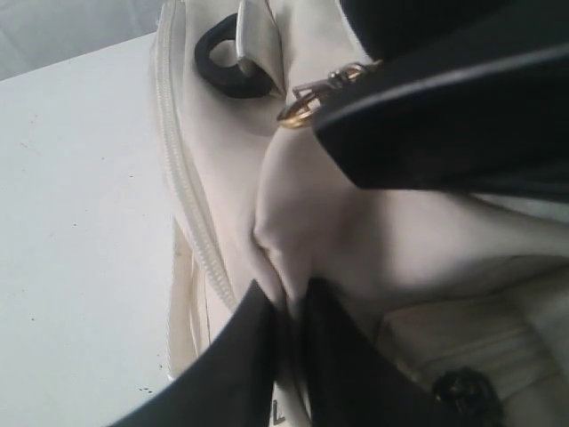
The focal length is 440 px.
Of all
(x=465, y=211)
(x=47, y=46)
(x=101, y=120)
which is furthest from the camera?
(x=47, y=46)

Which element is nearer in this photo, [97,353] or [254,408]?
[254,408]

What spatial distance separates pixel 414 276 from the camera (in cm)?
10.6

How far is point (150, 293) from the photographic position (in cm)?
32.3

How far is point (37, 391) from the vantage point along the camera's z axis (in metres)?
0.296

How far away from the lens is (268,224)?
10.0cm

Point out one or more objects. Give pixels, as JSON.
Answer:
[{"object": "black D-ring", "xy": [214, 67]}]

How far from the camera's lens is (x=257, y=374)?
76 mm

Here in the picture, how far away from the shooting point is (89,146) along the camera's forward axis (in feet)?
1.483

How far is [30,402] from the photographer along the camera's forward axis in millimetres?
293

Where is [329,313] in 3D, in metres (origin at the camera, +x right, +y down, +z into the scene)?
(0.010, 0.026, 0.094)

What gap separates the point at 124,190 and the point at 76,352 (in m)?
0.145

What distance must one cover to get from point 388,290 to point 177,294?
0.221 meters

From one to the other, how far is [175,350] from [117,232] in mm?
132

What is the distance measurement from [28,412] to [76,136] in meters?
0.276

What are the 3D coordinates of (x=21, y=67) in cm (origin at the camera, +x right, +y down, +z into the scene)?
(-37.0, -17.9, 62.6)

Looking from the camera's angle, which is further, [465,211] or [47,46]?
[47,46]

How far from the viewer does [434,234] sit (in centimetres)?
10.1
